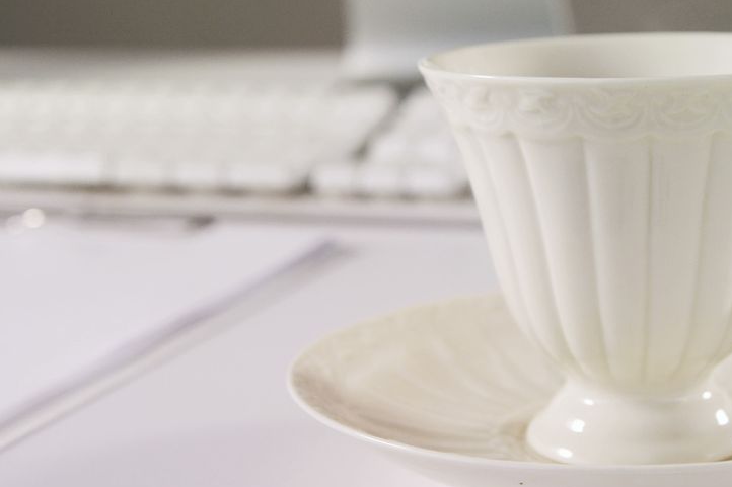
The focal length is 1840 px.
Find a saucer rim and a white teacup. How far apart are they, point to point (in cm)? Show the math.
Saucer rim: at (647, 466), depth ~ 34.1 cm
White teacup: at (652, 218), depth ~ 37.4 cm
Difference across the image ~ 4.6 cm
Depth difference = 37.4 - 34.1 = 3.3 cm
Straight-line distance = sqrt(difference across the image**2 + depth difference**2) = sqrt(4.6**2 + 3.3**2) = 5.7 cm
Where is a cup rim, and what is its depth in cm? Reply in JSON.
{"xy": [497, 77], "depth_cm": 36.4}
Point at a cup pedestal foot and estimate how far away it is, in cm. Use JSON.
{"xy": [641, 427], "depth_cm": 39.9}
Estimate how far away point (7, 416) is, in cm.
42.3
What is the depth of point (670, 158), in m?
0.37
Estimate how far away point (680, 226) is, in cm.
37.6
